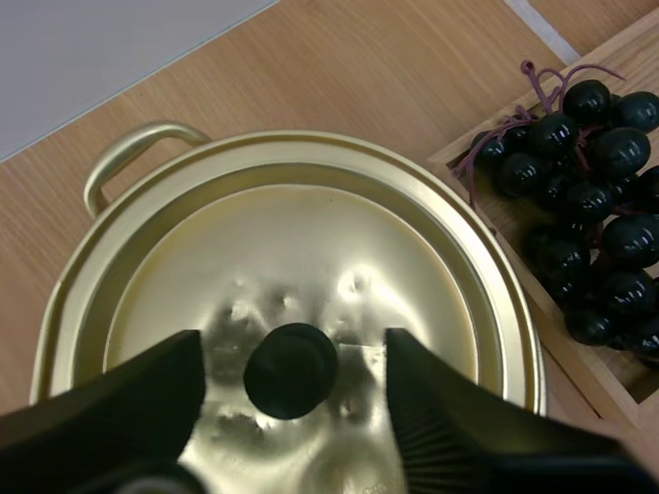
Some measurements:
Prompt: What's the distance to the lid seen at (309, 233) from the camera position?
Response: 14.9cm

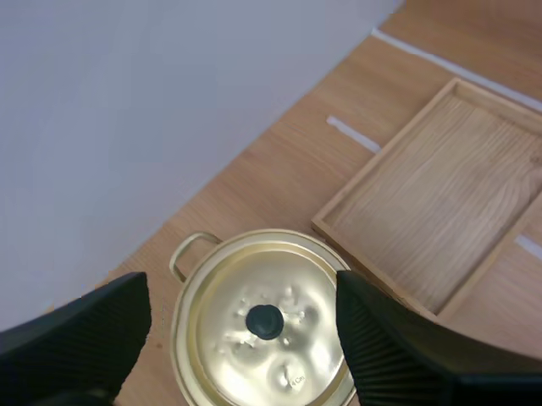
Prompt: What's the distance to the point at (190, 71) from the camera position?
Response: 31.1cm

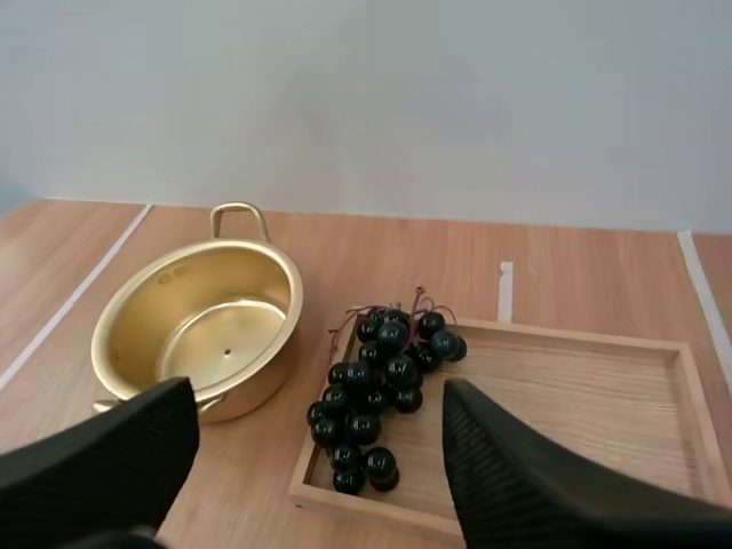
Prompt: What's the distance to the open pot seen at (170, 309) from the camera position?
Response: 40.5cm

